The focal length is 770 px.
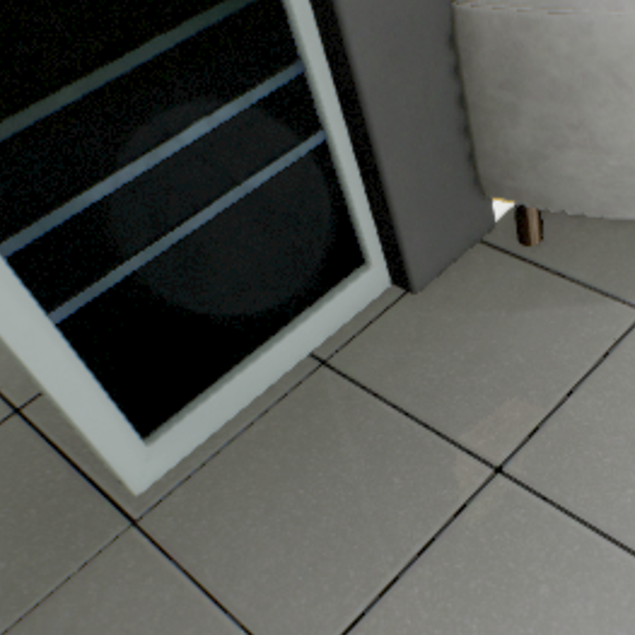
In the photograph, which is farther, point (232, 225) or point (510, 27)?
point (232, 225)

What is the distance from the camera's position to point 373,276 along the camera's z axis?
1.80 m

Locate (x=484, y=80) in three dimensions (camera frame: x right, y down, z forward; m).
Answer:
(0.33, -0.45, 1.53)

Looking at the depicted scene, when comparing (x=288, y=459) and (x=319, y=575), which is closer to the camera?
(x=319, y=575)

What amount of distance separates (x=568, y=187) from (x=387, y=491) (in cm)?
72

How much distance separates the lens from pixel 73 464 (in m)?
1.71

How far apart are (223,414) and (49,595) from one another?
1.50 ft

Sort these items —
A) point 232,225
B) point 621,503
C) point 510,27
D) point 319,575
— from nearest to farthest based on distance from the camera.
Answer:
point 621,503 → point 319,575 → point 510,27 → point 232,225

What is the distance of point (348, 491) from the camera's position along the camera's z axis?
4.74 ft

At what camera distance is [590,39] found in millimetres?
1335

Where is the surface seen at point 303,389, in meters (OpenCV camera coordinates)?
(-0.02, 0.16, 1.68)

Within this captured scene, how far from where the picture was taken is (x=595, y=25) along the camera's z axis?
4.33ft

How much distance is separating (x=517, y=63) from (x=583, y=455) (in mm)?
735

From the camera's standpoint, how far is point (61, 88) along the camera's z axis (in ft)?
4.14

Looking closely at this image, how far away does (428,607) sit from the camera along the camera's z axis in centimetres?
122

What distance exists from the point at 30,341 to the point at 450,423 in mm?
739

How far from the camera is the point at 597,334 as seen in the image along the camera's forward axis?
1546 mm

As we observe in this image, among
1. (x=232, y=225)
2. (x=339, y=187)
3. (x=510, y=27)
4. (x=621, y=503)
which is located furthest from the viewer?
(x=339, y=187)

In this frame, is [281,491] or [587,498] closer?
[587,498]

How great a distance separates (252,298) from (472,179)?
0.57m

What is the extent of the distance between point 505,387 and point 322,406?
384 mm

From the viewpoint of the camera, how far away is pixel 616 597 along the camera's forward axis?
1.13 meters

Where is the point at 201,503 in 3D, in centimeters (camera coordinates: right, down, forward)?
(-21, 37, 153)
